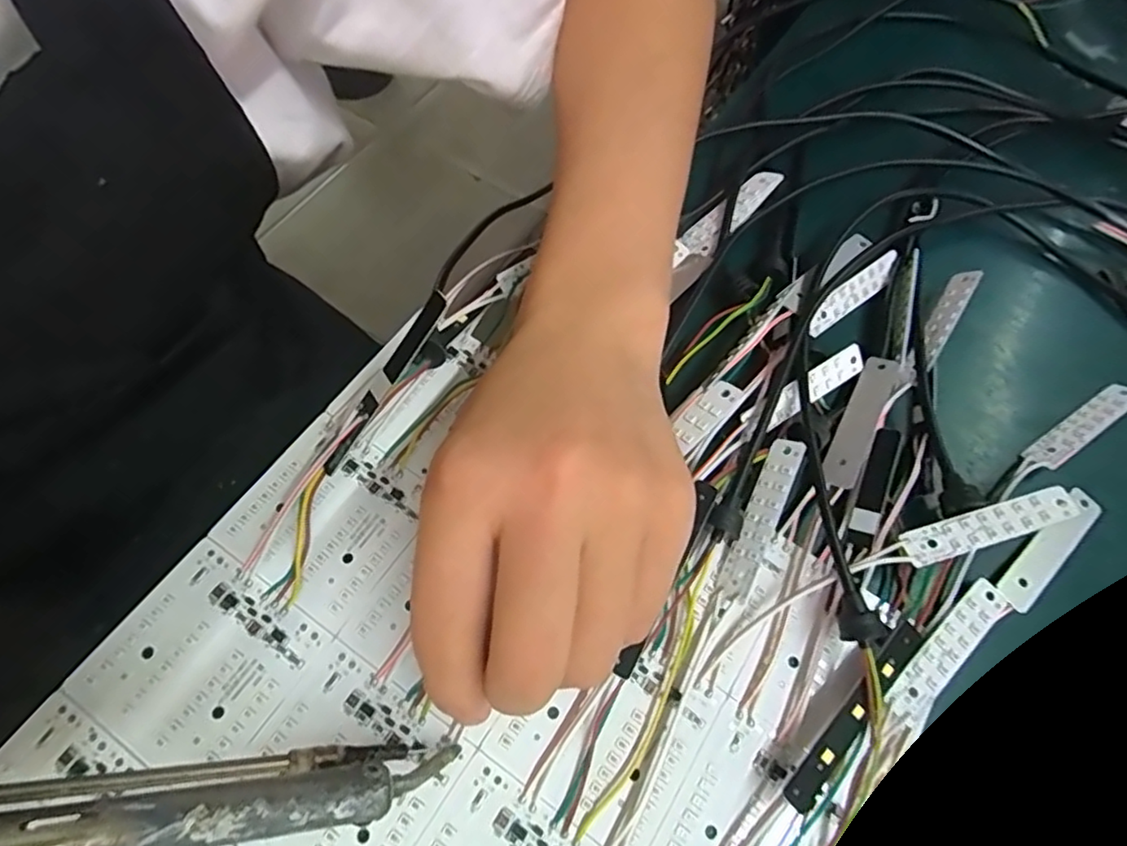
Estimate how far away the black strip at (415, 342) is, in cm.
19.3
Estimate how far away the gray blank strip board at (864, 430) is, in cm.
23.4
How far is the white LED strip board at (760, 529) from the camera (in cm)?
21.5
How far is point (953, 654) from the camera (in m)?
0.20
